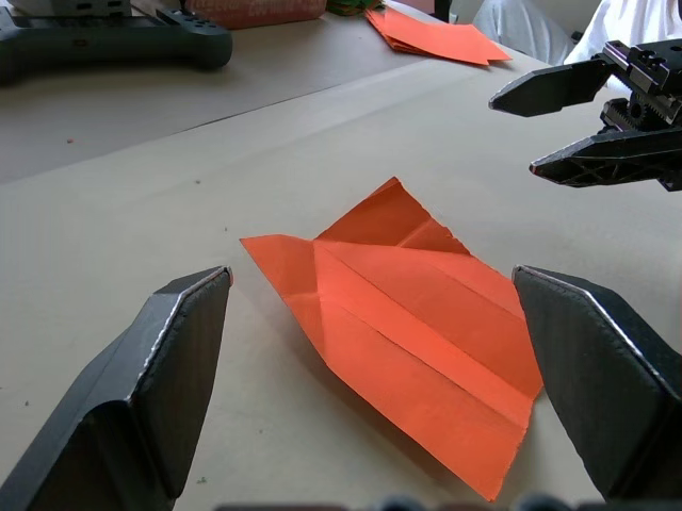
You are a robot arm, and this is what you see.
distance from camera to the sheet located at (410, 318)? Answer in m. No need to be exact. Just the number. 0.22
I need the actual distance from the sheet located at (410, 318) to pixel (310, 446), not the on-screen one. Answer in m. No need to be exact. Just the number. 0.08
distance pixel (432, 113) and pixel (32, 457)
Answer in m. No need to be exact. Just the number. 0.41
camera to pixel (432, 113) distance pls
Answer in m. No need to be exact. Just the number. 0.41
At what distance from the camera does pixel (310, 446) appear? Answer in m. No need to be exact. Just the number. 0.17
Depth-wise, pixel (573, 180) or pixel (32, 457): which comes first? pixel (32, 457)
